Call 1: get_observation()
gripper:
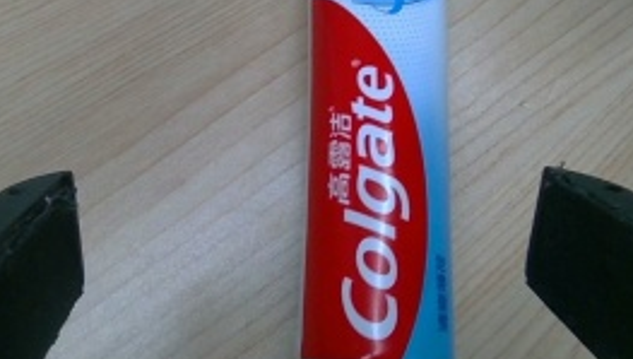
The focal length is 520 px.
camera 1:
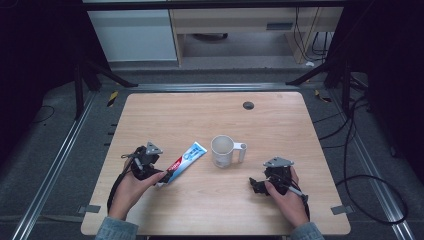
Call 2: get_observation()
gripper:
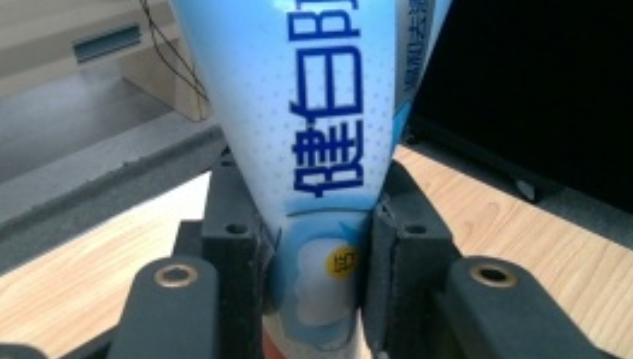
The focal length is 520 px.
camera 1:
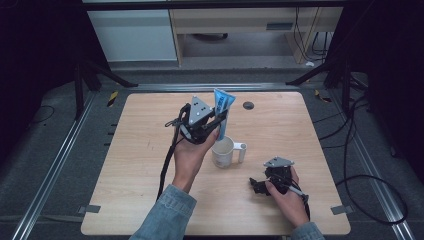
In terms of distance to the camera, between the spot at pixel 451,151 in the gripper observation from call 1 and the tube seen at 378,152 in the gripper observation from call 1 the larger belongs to the spot at pixel 451,151 in the gripper observation from call 1.
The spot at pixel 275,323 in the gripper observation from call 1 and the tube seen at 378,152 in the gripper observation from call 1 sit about six centimetres from each other.
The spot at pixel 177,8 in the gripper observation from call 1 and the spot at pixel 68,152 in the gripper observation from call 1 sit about six centimetres from each other.
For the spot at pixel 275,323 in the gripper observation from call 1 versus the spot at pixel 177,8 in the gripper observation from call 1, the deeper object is the spot at pixel 177,8 in the gripper observation from call 1.
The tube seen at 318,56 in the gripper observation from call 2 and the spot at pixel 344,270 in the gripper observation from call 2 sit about four centimetres from each other.
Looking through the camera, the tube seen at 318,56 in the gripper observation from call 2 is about eight centimetres away.
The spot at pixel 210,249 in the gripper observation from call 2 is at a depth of eight centimetres.
